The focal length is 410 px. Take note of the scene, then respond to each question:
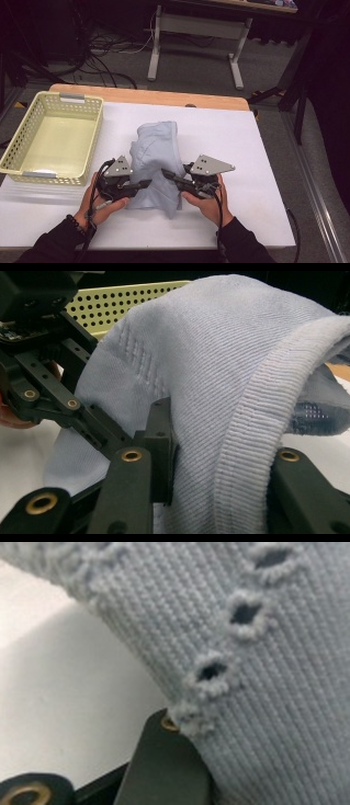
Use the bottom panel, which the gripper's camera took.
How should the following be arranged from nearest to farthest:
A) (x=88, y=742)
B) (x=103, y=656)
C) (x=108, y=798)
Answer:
(x=108, y=798), (x=88, y=742), (x=103, y=656)

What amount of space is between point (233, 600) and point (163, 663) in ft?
0.048

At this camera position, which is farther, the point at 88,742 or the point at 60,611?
the point at 60,611

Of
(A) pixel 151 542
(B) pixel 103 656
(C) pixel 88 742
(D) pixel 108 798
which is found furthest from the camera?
(B) pixel 103 656

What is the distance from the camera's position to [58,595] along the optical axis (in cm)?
22.4

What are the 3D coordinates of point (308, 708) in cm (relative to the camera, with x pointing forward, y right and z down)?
(6.1, 2.1, 0.6)

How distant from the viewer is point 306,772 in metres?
0.065

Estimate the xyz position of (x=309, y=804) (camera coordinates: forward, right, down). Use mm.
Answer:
(67, 23, 23)

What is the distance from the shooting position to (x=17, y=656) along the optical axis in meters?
0.198

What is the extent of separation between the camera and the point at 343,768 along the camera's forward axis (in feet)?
0.213

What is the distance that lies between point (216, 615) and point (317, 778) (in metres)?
0.032

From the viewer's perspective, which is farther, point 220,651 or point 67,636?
point 67,636

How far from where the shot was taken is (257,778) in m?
0.066

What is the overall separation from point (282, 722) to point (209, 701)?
12mm

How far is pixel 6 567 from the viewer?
0.239m

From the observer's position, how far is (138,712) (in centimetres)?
17.7

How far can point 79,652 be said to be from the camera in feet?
0.652

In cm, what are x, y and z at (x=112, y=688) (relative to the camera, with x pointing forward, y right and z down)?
(18.5, -2.6, 0.7)

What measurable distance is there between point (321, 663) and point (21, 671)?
0.528 feet

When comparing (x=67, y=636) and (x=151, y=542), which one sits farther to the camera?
(x=67, y=636)

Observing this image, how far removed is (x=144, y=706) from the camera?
0.586ft

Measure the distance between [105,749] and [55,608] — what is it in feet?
0.284
